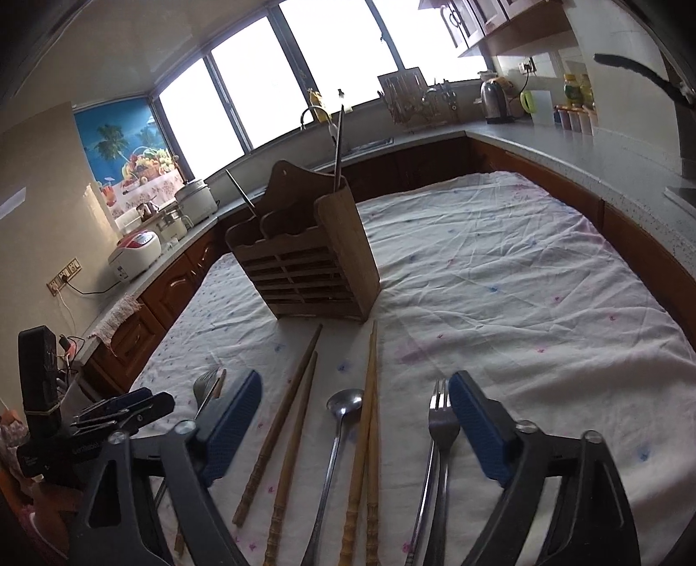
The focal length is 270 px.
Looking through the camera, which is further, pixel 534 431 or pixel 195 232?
pixel 195 232

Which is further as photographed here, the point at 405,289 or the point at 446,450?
the point at 405,289

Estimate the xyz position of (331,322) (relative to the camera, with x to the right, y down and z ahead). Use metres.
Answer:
(-0.023, 0.027, 0.294)

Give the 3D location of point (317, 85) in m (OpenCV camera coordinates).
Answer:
(-0.228, -1.372, 1.322)

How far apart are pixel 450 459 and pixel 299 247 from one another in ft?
0.699

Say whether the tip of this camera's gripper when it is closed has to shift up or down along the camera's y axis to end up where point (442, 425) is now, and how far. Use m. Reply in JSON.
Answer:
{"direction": "down", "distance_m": 0.045}

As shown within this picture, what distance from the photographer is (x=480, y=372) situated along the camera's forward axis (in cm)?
18.0

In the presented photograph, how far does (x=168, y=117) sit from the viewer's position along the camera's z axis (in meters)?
1.439

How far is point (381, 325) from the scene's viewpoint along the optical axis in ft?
0.859

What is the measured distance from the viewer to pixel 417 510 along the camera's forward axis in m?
0.120

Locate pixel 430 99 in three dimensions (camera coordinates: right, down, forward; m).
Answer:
(0.417, -1.066, 1.099)

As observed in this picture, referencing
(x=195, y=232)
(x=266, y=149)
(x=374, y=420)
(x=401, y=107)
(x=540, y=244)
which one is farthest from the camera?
(x=266, y=149)

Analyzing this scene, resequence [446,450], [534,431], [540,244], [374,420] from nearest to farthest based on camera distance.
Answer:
[534,431], [446,450], [374,420], [540,244]

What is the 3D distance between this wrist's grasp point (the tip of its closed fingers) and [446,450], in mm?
85

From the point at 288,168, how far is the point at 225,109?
6.235 feet

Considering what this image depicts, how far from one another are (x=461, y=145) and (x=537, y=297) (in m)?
1.023

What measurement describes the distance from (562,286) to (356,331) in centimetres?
21.4

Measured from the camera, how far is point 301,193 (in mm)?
270

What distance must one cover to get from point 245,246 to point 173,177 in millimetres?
2107

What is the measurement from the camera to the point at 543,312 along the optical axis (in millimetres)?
191

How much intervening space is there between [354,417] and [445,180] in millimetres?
1127

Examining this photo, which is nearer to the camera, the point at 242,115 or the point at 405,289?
the point at 405,289

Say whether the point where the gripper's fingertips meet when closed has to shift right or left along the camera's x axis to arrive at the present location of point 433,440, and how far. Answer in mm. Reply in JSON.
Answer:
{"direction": "right", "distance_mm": 51}

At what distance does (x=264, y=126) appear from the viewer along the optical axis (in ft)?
4.987

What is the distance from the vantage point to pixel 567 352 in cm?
15.2

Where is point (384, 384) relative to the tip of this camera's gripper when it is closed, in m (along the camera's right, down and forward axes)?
(0.024, 0.033, 0.078)

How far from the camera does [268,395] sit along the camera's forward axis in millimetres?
239
